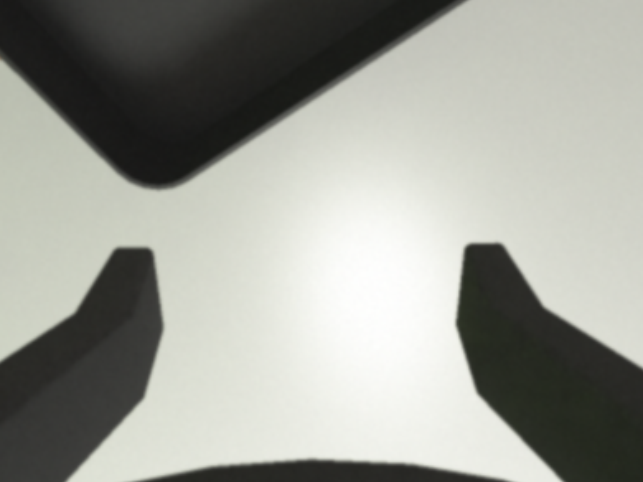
Q: Quick check: fingertips to the spot at pixel (320, 408), along the approach axis, how far in cm?
A: 27.9 cm
Q: Where is the spot at pixel (320, 408) vertically relative to where my hand is pointing, in the wrist camera image in cm?
A: 34.0 cm down
Q: State the lateral offset of the spot at pixel (539, 10) with respect to the gripper tips. In cm, please.
A: 13.1 cm right
Q: Is the spot at pixel (256, 106) positioned less than 30 cm from the arm's fingertips? (Y/N)
A: Y
Q: How far does the spot at pixel (320, 408) sit to either side of the jaws in cm?
A: 1.1 cm right
